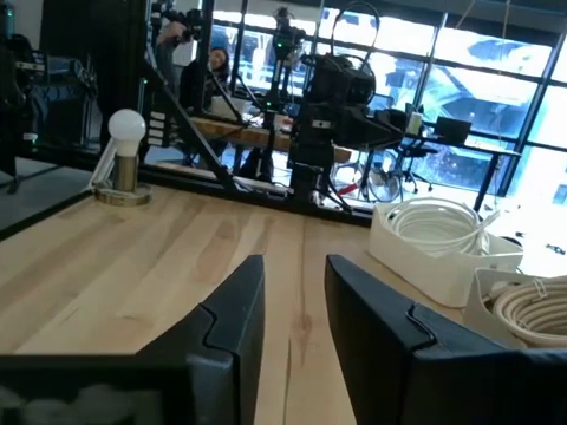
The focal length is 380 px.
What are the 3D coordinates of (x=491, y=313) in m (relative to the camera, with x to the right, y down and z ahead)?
(0.216, 0.105, 0.408)

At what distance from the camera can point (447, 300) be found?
518 millimetres

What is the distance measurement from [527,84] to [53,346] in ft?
13.711

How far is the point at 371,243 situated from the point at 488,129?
3.547 metres

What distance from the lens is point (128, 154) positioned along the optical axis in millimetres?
646

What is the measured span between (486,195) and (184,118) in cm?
359.5

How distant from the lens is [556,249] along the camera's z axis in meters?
3.146

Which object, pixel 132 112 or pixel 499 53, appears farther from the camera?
pixel 499 53

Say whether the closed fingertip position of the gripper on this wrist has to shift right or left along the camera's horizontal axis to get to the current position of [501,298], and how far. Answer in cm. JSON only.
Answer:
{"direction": "right", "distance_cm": 22.8}

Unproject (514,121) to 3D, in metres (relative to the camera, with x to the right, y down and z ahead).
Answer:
(2.110, -0.839, 3.593)

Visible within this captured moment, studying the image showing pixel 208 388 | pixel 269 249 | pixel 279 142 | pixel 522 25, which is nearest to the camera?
pixel 208 388

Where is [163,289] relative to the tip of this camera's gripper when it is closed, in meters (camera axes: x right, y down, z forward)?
(-0.141, 0.069, 0.319)

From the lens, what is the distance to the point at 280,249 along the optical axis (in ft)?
1.968

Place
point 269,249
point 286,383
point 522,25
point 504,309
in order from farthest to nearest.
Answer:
point 522,25 → point 269,249 → point 504,309 → point 286,383

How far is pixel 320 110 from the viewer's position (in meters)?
0.635

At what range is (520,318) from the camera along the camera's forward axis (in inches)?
16.26

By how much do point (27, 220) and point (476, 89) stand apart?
3.871 metres

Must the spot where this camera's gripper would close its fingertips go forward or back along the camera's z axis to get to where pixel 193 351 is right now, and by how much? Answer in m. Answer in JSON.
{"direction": "back", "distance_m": 0.051}

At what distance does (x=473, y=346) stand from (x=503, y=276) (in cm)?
45.6

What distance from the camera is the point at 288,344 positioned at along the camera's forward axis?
382 millimetres

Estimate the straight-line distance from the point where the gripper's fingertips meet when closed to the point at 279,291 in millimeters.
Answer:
375

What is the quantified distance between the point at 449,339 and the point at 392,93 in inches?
151.92

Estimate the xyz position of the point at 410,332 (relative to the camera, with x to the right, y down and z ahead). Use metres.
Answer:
(0.022, 0.021, 0.068)

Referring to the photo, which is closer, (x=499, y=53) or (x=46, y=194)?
(x=46, y=194)

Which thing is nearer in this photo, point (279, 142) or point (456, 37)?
point (279, 142)

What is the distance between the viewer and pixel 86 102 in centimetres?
76.4

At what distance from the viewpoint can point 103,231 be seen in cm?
53.4
